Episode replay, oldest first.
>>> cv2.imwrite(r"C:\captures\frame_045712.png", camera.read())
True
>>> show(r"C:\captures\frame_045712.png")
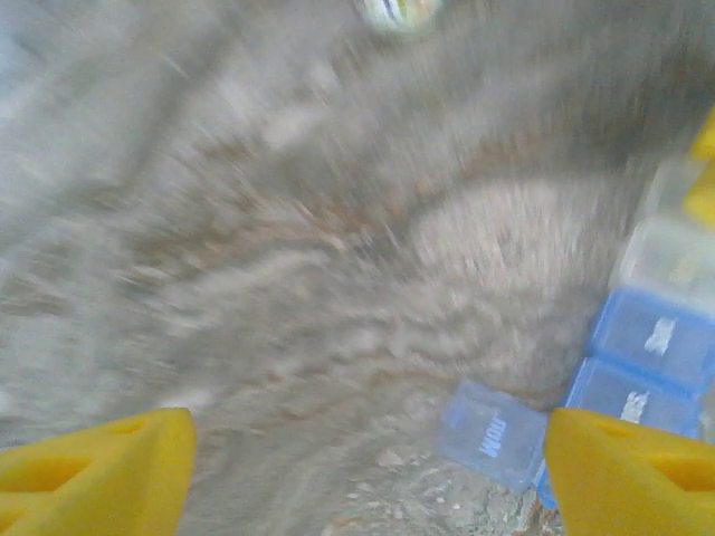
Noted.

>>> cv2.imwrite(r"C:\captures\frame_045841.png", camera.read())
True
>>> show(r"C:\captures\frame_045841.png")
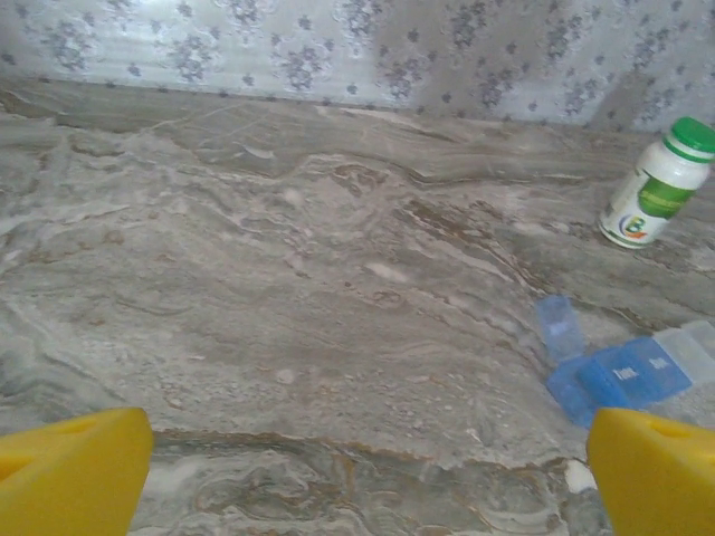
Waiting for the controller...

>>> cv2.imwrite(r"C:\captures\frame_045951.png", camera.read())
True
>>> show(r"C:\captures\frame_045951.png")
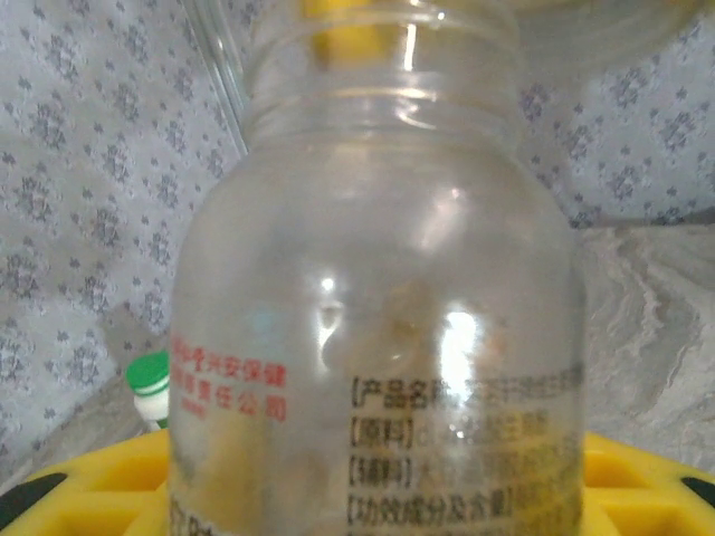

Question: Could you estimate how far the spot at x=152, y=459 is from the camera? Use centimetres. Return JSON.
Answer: {"result_cm": 7.0}

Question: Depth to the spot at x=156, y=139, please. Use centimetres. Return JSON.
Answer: {"result_cm": 63.3}

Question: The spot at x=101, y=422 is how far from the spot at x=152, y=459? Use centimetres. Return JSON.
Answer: {"result_cm": 50.5}

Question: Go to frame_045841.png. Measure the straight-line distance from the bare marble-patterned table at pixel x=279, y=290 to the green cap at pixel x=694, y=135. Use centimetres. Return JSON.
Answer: {"result_cm": 33.7}

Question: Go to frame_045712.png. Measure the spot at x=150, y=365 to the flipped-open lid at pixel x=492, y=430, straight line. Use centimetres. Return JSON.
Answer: {"result_cm": 16.7}

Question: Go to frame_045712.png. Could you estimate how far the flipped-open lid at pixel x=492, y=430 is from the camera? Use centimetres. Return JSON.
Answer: {"result_cm": 18.2}

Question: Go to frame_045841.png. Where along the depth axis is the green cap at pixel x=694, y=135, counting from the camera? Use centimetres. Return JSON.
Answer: {"result_cm": 33.5}

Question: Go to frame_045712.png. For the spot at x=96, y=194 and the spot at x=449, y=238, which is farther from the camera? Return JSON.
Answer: {"result": "spot at x=96, y=194"}

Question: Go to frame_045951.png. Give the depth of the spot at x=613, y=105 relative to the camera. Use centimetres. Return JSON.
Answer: {"result_cm": 57.0}

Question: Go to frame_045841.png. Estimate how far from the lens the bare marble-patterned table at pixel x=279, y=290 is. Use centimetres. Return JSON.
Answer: {"result_cm": 30.6}

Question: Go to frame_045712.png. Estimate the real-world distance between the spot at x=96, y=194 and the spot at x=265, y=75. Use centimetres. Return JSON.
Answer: {"result_cm": 12.1}

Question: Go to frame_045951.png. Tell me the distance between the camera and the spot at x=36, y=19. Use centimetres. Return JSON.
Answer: {"result_cm": 49.3}

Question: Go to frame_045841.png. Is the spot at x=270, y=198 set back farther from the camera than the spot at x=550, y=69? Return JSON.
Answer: {"result": false}

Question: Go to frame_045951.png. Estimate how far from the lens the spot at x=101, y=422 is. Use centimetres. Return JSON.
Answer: {"result_cm": 48.2}

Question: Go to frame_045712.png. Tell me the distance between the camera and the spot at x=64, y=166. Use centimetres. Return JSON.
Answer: {"result_cm": 26.6}

